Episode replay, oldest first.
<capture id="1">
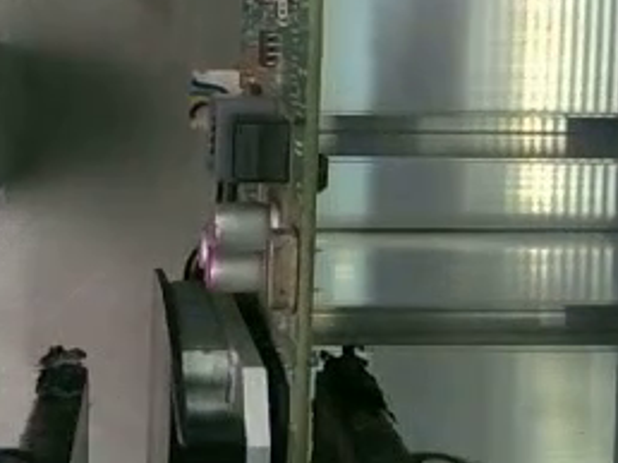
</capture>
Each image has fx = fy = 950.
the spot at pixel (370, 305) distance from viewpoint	0.206 meters
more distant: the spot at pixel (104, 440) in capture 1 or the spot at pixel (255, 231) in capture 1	the spot at pixel (104, 440) in capture 1
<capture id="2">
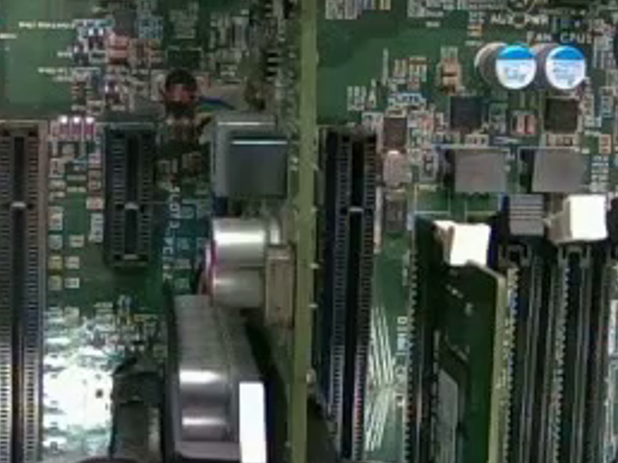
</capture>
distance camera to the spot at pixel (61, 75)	0.170 meters
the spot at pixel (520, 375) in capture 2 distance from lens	0.196 meters
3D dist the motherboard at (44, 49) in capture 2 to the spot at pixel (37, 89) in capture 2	0.008 meters
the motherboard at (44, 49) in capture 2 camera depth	0.169 meters
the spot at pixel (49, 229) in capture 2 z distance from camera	0.175 meters
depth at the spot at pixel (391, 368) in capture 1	0.209 meters
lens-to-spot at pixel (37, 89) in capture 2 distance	0.170 meters
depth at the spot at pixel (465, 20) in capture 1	0.198 meters
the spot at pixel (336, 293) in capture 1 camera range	0.204 meters
